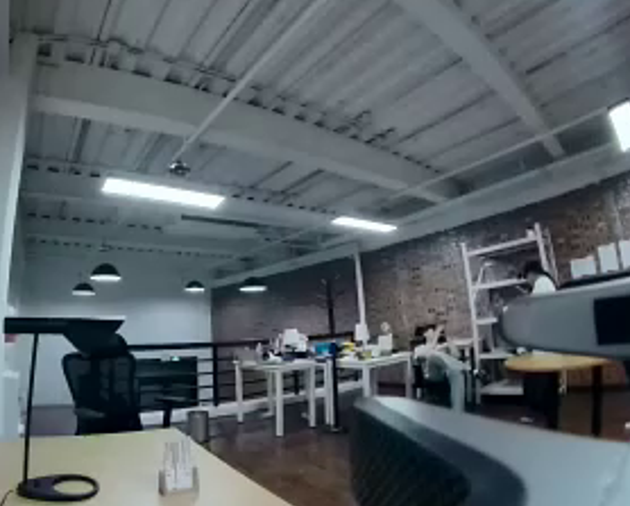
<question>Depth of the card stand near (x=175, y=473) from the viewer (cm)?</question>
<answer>Depth: 74.7 centimetres.</answer>
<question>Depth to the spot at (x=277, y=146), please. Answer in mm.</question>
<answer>Its depth is about 2796 millimetres.</answer>
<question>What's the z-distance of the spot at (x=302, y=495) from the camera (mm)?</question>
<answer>The spot at (x=302, y=495) sits about 2142 millimetres away.</answer>
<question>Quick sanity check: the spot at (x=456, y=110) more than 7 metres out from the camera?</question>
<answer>No</answer>
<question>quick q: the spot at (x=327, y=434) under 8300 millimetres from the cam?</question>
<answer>Yes</answer>
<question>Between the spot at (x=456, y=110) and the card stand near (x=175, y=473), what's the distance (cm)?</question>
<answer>That's roughly 358.0 centimetres.</answer>
